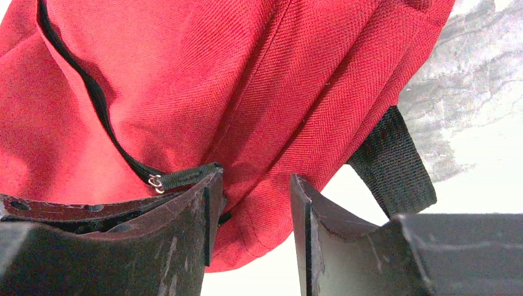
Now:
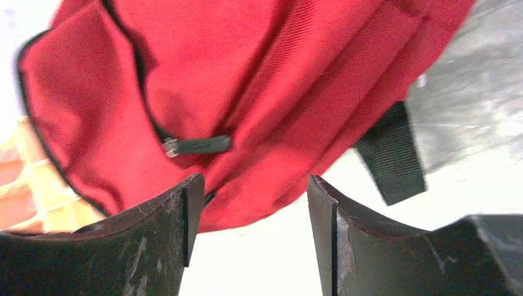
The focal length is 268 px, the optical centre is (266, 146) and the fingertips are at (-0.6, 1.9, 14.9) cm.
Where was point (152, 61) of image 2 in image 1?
[111, 91]
